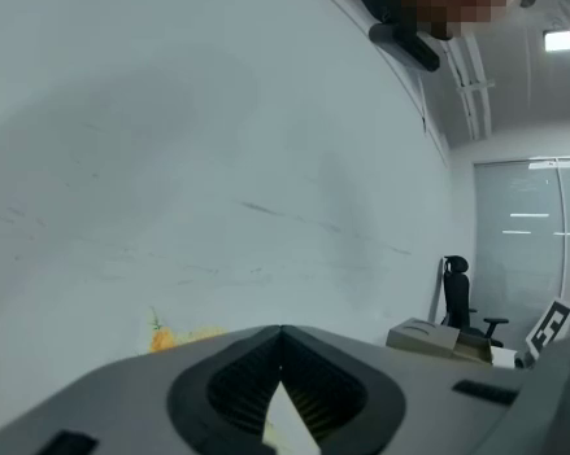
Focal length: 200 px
Which of the point at (178, 112) and the point at (447, 149) is at the greater distance from the camera? Tell me briefly.
The more distant is the point at (447, 149).
Based on this photo, what's the distance between the point at (429, 291) and the point at (282, 257)? Tell me briefly.
It's about 148.1 centimeters.
which one closer to camera, the point at (173, 205) or the point at (429, 291)? Tell me briefly.
The closer one is the point at (173, 205).
